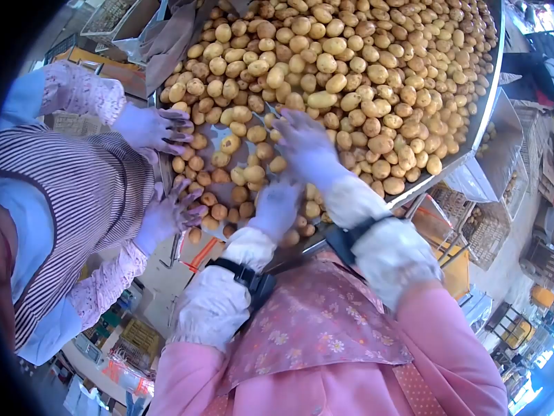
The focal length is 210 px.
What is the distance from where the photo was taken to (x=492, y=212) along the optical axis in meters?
0.800

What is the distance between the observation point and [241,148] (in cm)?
50.4

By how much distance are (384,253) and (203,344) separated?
282mm

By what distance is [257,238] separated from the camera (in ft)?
1.236

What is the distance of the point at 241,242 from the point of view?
361mm

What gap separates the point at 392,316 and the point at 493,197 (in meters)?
0.664

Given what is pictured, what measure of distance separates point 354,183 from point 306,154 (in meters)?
0.097

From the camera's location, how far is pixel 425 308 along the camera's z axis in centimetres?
19.7

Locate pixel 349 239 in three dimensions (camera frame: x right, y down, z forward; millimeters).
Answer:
(113, 49, 316)

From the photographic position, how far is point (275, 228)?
0.414 metres

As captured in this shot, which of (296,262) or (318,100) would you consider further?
(296,262)

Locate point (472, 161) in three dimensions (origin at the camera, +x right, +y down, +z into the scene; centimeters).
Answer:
(58.2, -15.6, 42.7)

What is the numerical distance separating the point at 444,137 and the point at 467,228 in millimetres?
1070

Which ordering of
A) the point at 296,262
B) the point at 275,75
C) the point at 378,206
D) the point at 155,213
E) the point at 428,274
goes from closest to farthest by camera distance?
the point at 428,274 → the point at 378,206 → the point at 275,75 → the point at 155,213 → the point at 296,262

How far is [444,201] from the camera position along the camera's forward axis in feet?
2.954

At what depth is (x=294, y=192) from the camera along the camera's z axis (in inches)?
17.75

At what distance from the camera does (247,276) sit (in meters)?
0.339

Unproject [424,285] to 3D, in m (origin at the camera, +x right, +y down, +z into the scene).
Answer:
(0.193, 0.103, 0.217)

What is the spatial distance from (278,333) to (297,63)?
0.483 meters

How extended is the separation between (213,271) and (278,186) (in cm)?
22.7

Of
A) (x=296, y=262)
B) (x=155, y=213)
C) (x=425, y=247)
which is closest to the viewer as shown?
(x=425, y=247)

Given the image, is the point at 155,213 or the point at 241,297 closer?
the point at 241,297

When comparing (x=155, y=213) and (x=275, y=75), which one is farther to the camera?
(x=155, y=213)
